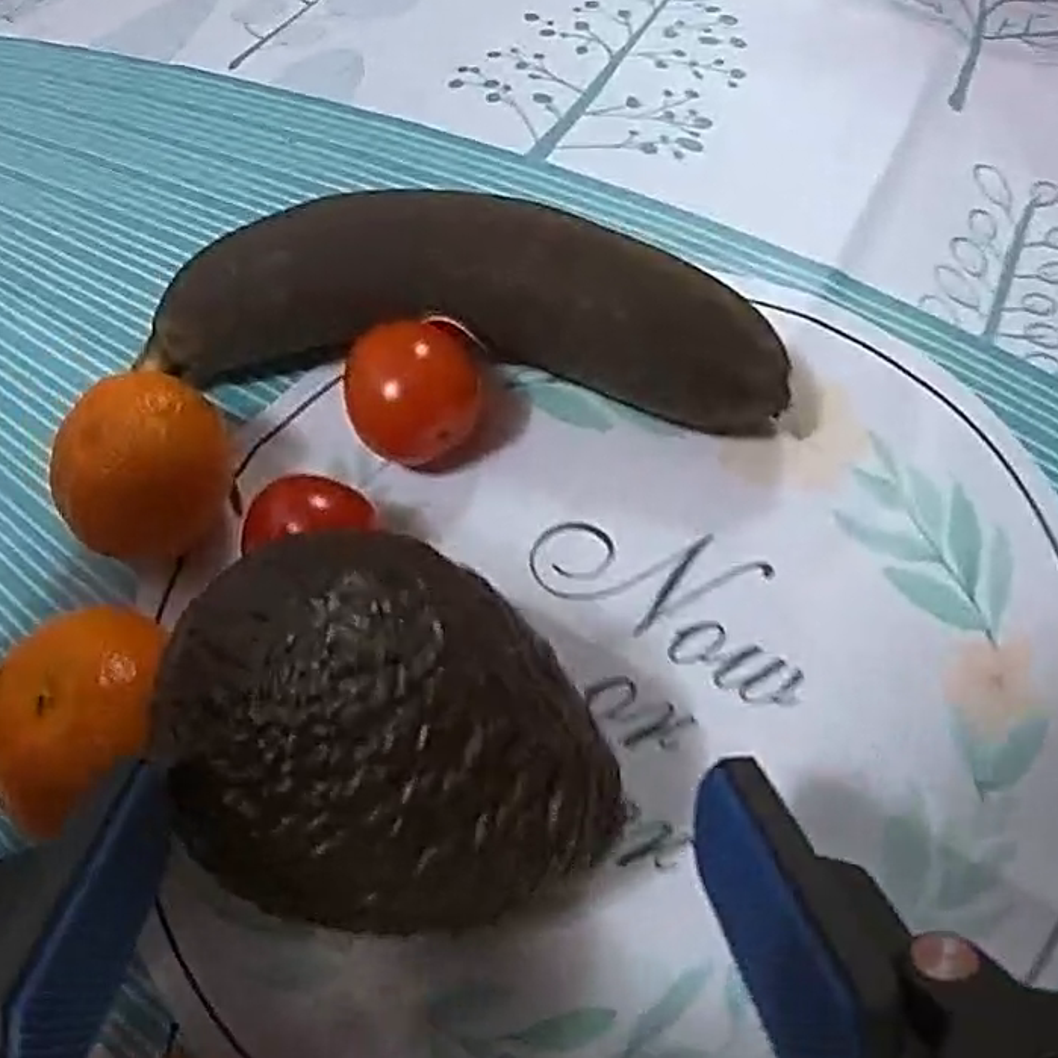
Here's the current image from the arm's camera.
the red tomato at pixel 413,389 width (real) (mm): 28
greater camera distance (the red tomato at pixel 413,389, the orange at pixel 68,697): red tomato
the dark avocado at pixel 380,751 width estimate (mm): 60
the dark avocado at pixel 380,751–the red tomato at pixel 413,389 distance (mm): 83
